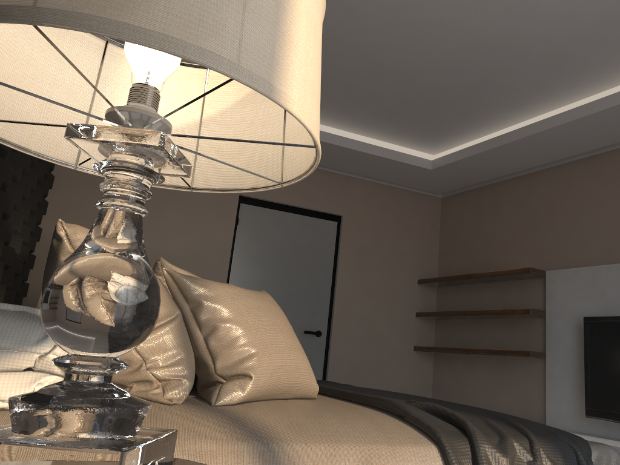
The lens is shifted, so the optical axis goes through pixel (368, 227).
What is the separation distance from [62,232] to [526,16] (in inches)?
102

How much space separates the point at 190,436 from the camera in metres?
1.17

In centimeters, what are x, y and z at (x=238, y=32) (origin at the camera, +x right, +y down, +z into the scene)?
(-13, -19, 53)

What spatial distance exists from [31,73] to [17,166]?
85.6 inches

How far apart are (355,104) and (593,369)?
8.51ft

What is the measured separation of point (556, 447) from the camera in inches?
61.4

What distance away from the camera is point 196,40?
495 mm

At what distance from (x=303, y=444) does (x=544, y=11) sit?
261cm

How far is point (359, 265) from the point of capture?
5.08 meters

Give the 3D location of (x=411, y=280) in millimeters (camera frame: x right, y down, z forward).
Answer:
(426, 526, 5305)

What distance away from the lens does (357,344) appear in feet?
16.2

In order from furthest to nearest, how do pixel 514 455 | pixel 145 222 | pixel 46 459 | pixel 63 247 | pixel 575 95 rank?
pixel 145 222 → pixel 575 95 → pixel 514 455 → pixel 63 247 → pixel 46 459

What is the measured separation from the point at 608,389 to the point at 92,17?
385 cm

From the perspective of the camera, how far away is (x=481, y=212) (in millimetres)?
5139

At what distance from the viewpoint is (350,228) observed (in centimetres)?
511

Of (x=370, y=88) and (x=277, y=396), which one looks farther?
(x=370, y=88)

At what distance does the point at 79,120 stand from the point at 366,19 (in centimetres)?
253

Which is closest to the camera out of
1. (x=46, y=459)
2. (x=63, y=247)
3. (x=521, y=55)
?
(x=46, y=459)

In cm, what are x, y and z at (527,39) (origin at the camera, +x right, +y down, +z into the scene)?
(94, -111, 316)

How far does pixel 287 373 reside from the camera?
1623mm

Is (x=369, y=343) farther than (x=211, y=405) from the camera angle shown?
Yes

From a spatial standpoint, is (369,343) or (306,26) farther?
(369,343)

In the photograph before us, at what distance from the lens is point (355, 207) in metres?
5.18
